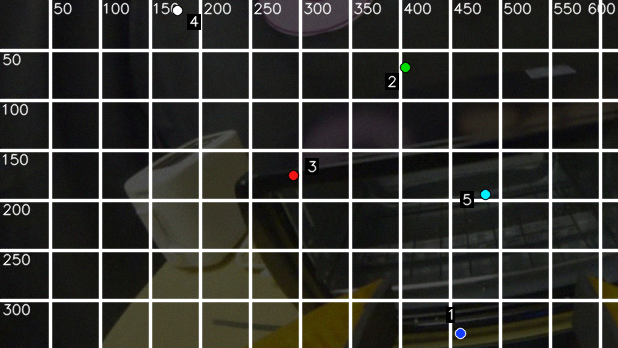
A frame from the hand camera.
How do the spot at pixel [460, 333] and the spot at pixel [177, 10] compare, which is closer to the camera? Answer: spot at pixel [460, 333]
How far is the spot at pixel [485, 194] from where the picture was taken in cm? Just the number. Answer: 40.2
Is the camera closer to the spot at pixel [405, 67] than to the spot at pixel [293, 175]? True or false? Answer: False
